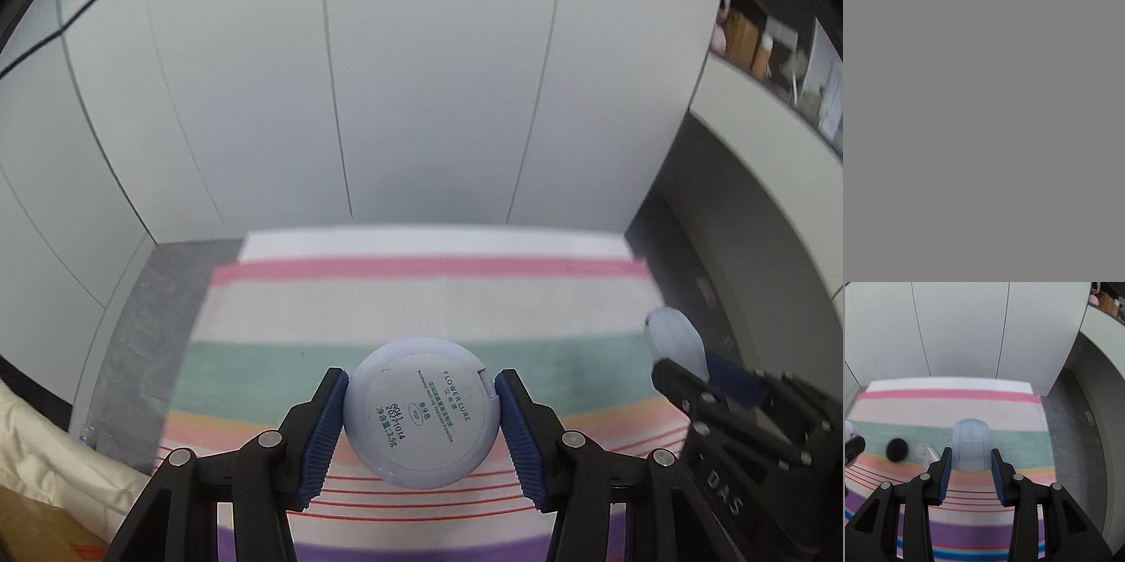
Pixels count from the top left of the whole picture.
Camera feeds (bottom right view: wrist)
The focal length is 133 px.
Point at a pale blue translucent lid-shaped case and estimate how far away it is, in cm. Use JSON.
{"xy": [971, 446], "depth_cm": 13.4}
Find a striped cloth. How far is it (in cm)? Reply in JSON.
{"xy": [948, 409], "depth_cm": 31.0}
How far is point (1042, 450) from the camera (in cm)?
25.2
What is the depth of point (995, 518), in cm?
18.4
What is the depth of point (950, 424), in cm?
28.7
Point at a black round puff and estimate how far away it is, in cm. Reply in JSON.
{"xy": [897, 450], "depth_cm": 24.3}
